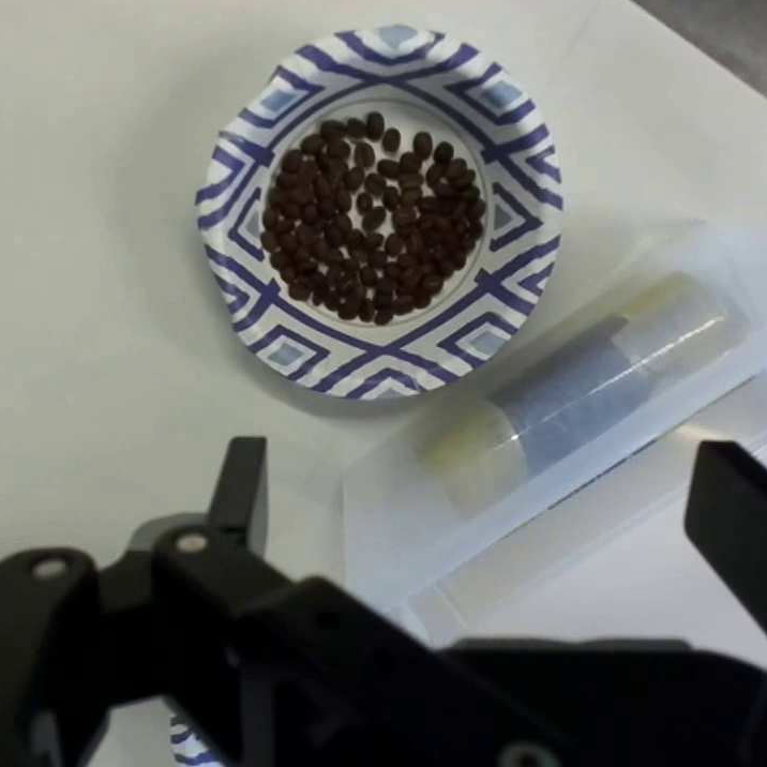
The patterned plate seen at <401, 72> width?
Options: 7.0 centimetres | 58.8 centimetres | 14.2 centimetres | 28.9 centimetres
14.2 centimetres
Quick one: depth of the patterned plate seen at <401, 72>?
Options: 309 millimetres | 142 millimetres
309 millimetres
